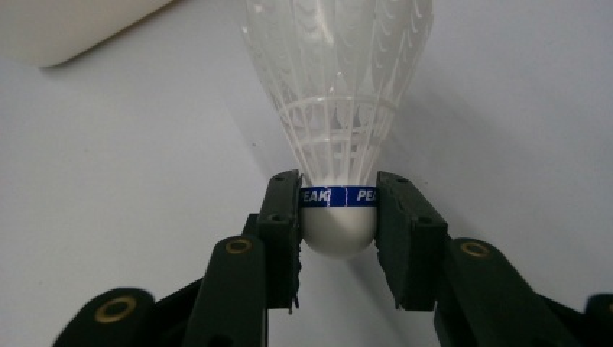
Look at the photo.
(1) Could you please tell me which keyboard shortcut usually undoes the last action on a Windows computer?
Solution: Ctrl + Z
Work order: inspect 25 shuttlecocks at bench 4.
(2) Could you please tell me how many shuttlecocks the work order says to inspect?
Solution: The work order says to inspect 25 shuttlecocks.
(3) From this vantage point, how far off is pixel column 503, row 74? [millimetres] Tell me briefly.
Solution: About 147 mm from the camera.
(4) How far does the shuttlecock at column 337, row 109 sit from the pale table at column 130, row 180? [millimetres] Tell me briefly.
Solution: I'd say 138 mm.
(5) which one is more distant the shuttlecock at column 337, row 109 or the pale table at column 130, row 180
Tell me briefly.
Solution: That's the pale table.
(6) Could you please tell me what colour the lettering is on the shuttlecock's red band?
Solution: The band is actually blue, and the lettering on it is white.
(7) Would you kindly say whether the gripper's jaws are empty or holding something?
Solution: Holding something
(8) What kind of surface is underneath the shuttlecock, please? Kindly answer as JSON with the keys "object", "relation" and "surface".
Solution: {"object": "shuttlecock", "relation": "above", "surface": "plain pale surface"}
